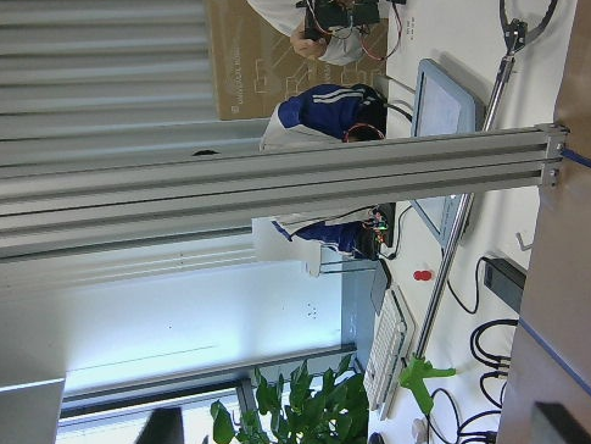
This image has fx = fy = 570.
Could you figure out which of the surface at (x=411, y=32) and the surface at (x=10, y=57) is farther away?
=> The surface at (x=10, y=57)
What's the 3D distance the surface at (x=585, y=394) to the surface at (x=480, y=216)?
=> 37 cm
please estimate depth for the surface at (x=0, y=115)
=> 319 cm
What's the distance to the surface at (x=585, y=394) from the camera position?
=> 63 cm
Of the surface at (x=178, y=77) and the surface at (x=50, y=189), which lies nearer to the camera?
=> The surface at (x=50, y=189)
From this vantage point, how far off is the surface at (x=480, y=216)?
=> 94 cm
How far is the surface at (x=10, y=57) away from the surface at (x=0, y=115)?
=> 33 cm
